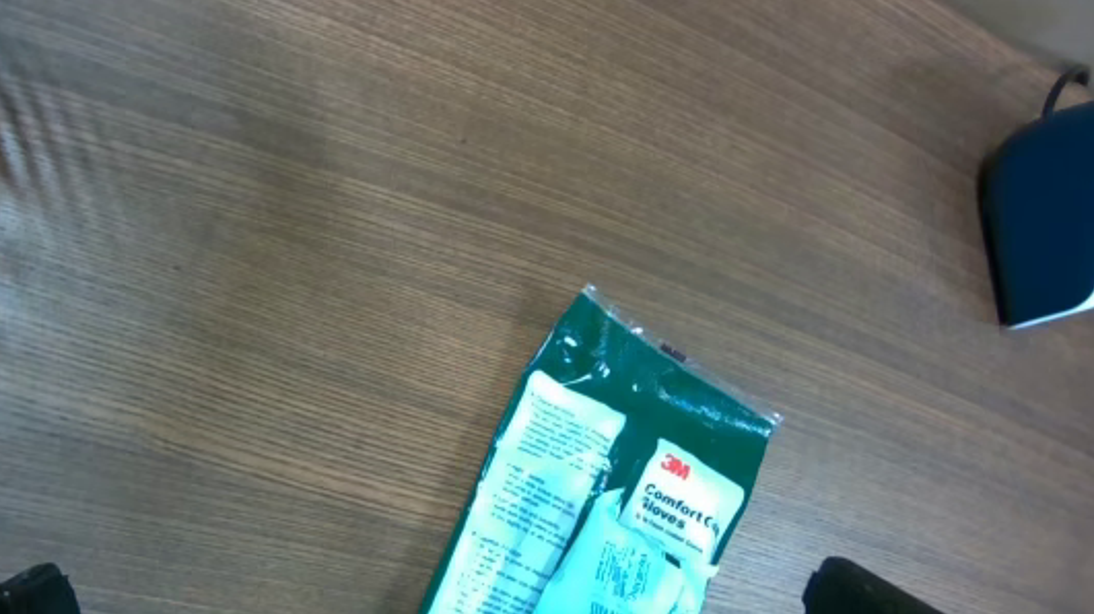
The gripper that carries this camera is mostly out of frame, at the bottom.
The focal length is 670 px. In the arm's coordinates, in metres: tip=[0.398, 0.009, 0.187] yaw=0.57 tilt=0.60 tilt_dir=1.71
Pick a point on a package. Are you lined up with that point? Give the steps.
Package: pixel (627, 452)
Spot straight below the gripper: (325, 477)
Offset right in the picture ≈ 0.137 m
Offset up in the picture ≈ 0.011 m
Picture right, in the arm's axes = (cos(yaw), sin(yaw)) = (cos(0.57), sin(0.57)) = (0.842, 0.540)
Picture up, in the arm's axes = (-sin(yaw), cos(yaw)) = (-0.540, 0.842)
Move = offset right × picture right + offset up × picture up = 0.137 × (0.842, 0.540) + 0.011 × (-0.540, 0.842) = (0.109, 0.083) m
Target = tip + move = (0.398, 0.009) + (0.109, 0.083) = (0.507, 0.092) m
Length of the move = √(0.109² + 0.083²) = 0.137 m
Lined up (within 0.02 m)? 0.137 ≥ 0.02, so no
